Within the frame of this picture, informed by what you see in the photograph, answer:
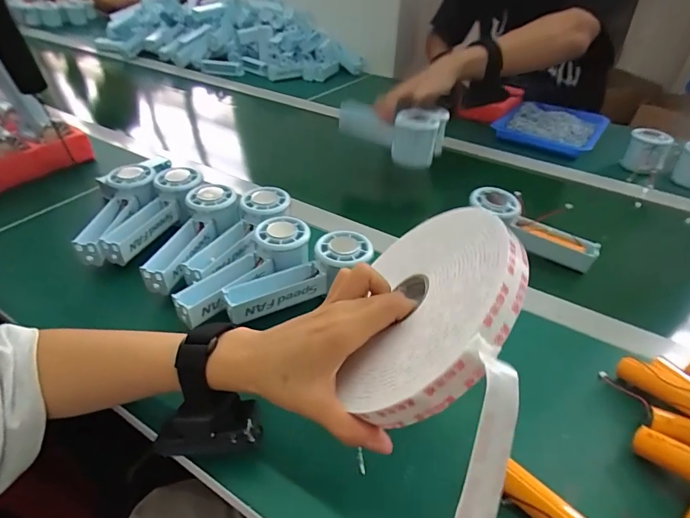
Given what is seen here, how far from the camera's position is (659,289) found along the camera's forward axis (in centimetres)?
75.8

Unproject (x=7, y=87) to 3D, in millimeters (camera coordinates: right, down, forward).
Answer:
(-459, -232, 576)

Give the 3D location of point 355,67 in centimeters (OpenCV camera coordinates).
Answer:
(2.6, -48.7, 107.8)

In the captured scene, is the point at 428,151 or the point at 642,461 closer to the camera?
the point at 642,461

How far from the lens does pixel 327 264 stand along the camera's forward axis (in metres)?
0.41

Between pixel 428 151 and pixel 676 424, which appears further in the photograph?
pixel 428 151

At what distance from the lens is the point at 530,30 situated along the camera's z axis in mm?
678

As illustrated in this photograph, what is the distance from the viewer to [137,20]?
121.9 cm

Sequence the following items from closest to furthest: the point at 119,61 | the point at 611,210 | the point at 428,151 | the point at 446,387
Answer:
the point at 446,387 < the point at 428,151 < the point at 611,210 < the point at 119,61

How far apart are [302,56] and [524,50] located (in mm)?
580

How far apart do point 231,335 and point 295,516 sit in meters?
0.13

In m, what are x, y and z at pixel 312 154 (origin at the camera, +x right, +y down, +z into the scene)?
(-0.084, -0.274, 1.110)

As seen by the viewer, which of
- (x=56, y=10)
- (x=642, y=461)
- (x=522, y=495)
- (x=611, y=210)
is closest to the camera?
(x=522, y=495)

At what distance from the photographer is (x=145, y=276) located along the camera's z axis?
1.376 feet

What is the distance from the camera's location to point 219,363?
0.934 feet

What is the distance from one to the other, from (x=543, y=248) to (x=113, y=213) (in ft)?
1.70

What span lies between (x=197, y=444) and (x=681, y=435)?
1.168 feet

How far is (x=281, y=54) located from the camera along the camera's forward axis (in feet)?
3.35

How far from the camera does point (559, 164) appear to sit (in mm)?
726

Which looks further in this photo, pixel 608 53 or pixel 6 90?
pixel 608 53

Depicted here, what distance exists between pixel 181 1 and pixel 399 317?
52.33 inches

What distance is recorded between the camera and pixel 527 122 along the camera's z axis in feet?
2.79

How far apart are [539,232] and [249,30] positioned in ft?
3.22
